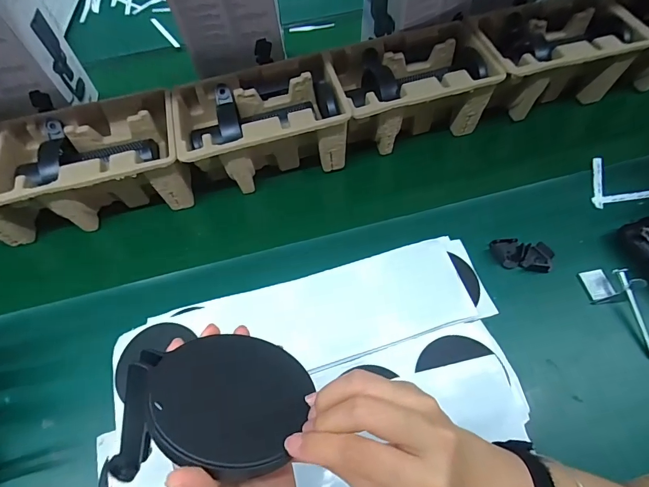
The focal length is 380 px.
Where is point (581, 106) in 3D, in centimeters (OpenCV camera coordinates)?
(42.8, -22.8, 63.5)

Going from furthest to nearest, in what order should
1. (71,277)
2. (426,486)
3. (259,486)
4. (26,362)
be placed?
(71,277)
(26,362)
(259,486)
(426,486)

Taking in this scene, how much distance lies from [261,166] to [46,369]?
37.9 centimetres

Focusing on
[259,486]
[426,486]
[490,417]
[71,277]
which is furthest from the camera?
[71,277]

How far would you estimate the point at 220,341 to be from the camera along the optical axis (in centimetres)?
27.2

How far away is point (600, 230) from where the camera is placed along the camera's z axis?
49.2 cm

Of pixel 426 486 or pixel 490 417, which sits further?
pixel 490 417

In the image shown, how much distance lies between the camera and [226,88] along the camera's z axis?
53.6cm

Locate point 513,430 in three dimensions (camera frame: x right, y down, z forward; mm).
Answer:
(184, 182, 371)

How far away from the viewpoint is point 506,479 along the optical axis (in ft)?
0.840

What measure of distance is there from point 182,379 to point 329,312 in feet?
0.765

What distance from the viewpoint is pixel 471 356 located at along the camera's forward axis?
41.3cm

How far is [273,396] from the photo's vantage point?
9.29 inches

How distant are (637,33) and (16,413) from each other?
3.179 ft

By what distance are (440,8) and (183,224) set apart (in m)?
0.536

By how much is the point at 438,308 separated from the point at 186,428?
1.018 ft

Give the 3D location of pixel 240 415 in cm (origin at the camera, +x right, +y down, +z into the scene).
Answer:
(-4.9, 9.9, 22.0)

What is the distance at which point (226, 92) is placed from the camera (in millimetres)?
537

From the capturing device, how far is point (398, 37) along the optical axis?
578 millimetres

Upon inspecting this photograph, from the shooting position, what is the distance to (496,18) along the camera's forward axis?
0.593 m

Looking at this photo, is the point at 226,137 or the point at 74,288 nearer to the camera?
the point at 226,137

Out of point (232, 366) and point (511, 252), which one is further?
point (511, 252)

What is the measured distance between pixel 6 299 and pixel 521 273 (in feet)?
2.394
